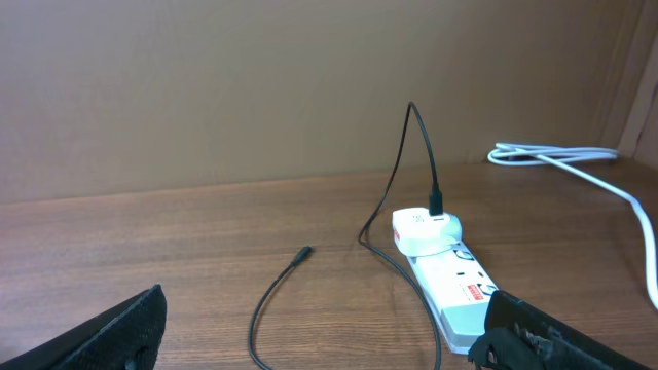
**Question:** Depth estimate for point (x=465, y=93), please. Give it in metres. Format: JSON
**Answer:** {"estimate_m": 0.574}

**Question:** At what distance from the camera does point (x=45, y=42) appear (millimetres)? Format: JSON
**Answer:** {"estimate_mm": 527}

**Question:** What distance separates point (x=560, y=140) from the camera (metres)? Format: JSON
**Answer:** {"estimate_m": 0.613}

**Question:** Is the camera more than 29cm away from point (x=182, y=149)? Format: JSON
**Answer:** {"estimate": true}

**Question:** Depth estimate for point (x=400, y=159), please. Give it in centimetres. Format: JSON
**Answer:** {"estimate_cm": 62.4}

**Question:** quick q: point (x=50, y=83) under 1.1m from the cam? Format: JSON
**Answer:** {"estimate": true}

